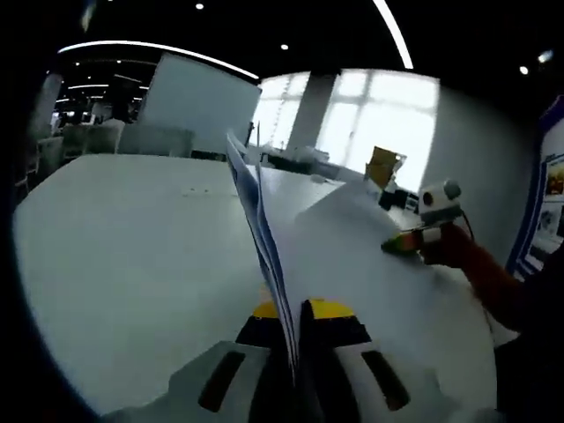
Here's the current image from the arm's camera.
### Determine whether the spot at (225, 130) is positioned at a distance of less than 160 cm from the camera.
yep

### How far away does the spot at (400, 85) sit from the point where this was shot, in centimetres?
196 cm

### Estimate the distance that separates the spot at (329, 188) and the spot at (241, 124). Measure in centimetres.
86 cm

